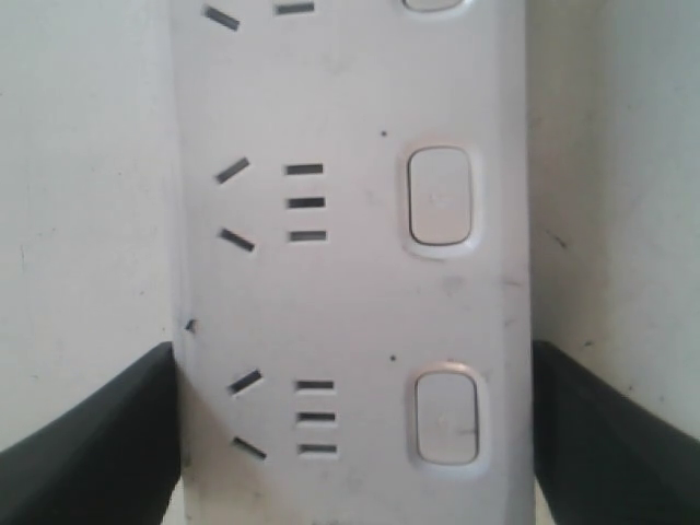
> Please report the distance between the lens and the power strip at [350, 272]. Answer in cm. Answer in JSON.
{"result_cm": 9.3}
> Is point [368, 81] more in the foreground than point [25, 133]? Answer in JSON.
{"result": true}
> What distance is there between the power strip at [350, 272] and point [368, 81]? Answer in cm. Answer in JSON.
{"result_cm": 3.3}
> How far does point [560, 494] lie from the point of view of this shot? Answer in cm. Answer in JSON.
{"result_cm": 10.2}
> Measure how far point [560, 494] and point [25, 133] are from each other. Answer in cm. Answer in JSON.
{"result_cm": 15.8}
